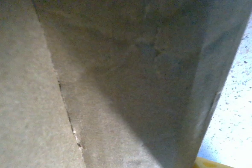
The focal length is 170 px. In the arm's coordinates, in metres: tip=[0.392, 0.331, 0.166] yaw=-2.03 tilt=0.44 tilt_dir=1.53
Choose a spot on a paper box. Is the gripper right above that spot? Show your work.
Paper box: at (107, 98)
Spot straight below the gripper: (139, 166)
Error right in the image ≈ -0.006 m
Error up in the image ≈ 0.051 m
Image right, in the arm's axes = (cos(yaw), sin(yaw)) = (cos(-2.03), sin(-2.03)) = (-0.443, -0.896)
Image up, in the arm's axes = (-sin(yaw), cos(yaw)) = (0.896, -0.443)
Move = error right × image right + error up × image up = -0.006 × (-0.443, -0.896) + 0.051 × (0.896, -0.443) = (0.048, -0.017) m
New position = tip + move = (0.392, 0.331) + (0.048, -0.017) = (0.440, 0.314) m
Distance to move = √(0.048² + (-0.017)²) = 0.051 m
Lined up (within 0.02 m)? 0.051 ≥ 0.02, so no
